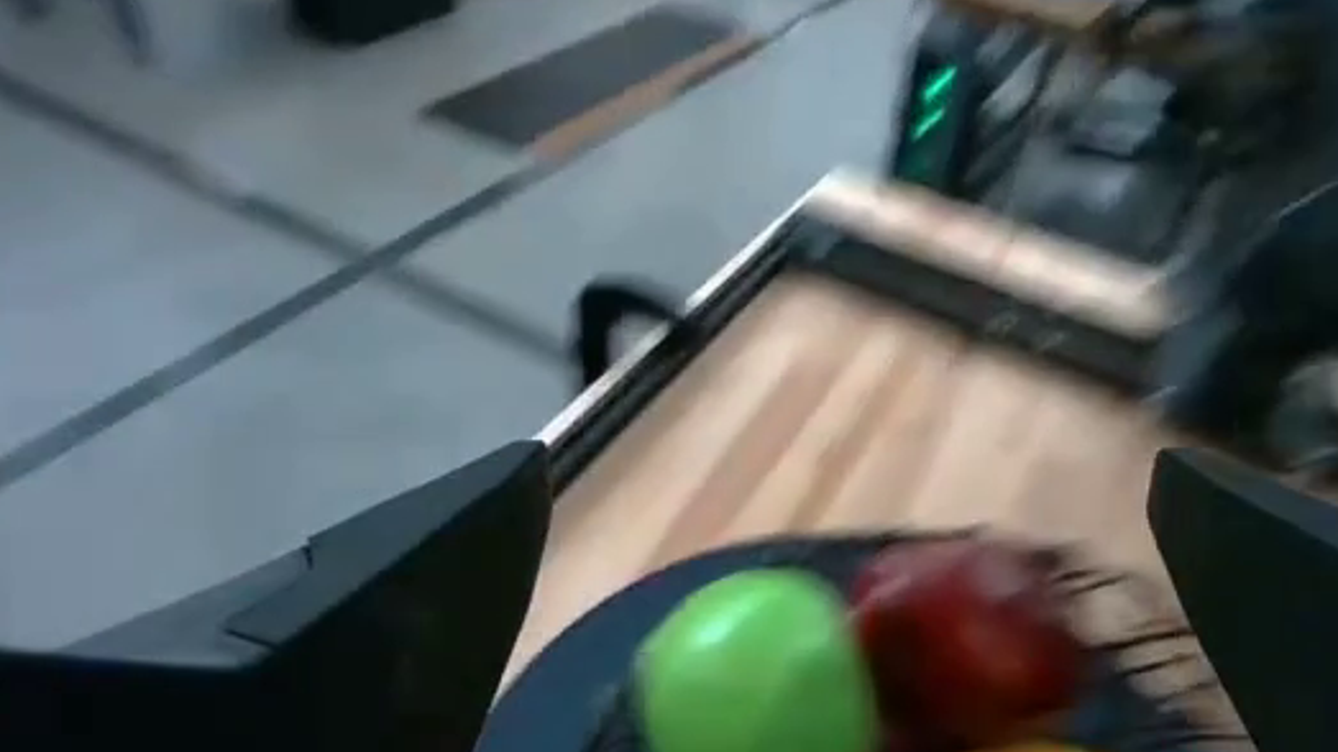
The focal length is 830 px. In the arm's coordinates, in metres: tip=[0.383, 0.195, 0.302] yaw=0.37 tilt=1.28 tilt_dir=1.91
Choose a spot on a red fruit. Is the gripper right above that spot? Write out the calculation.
Red fruit: at (965, 633)
Spot straight below the gripper: below the picture
Gap right in the picture ≈ 0.067 m
Gap up in the picture ≈ 0.094 m
Picture right, in the arm's axes = (cos(yaw), sin(yaw)) = (cos(0.37), sin(0.37)) = (0.932, 0.362)
Picture up, in the arm's axes = (-sin(yaw), cos(yaw)) = (-0.362, 0.932)
Move = gap right × picture right + gap up × picture up = 0.067 × (0.932, 0.362) + 0.094 × (-0.362, 0.932) = (0.028, 0.112) m
Target = tip + move = (0.383, 0.195) + (0.028, 0.112) = (0.411, 0.307) m
Distance to move = √(0.028² + 0.112²) = 0.115 m
Lined up (within 0.02 m)? 0.115 ≥ 0.02, so no
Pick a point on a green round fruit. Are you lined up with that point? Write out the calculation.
Green round fruit: at (758, 681)
Spot straight below the gripper: below the picture
Gap right in the picture ≈ -0.006 m
Gap up in the picture ≈ 0.070 m
Picture right, in the arm's axes = (cos(yaw), sin(yaw)) = (cos(0.37), sin(0.37)) = (0.932, 0.362)
Picture up, in the arm's axes = (-sin(yaw), cos(yaw)) = (-0.362, 0.932)
Move = gap right × picture right + gap up × picture up = -0.006 × (0.932, 0.362) + 0.070 × (-0.362, 0.932) = (-0.031, 0.063) m
Target = tip + move = (0.383, 0.195) + (-0.031, 0.063) = (0.352, 0.258) m
Distance to move = √((-0.031)² + 0.063²) = 0.070 m
Lined up (within 0.02 m)? 0.070 ≥ 0.02, so no
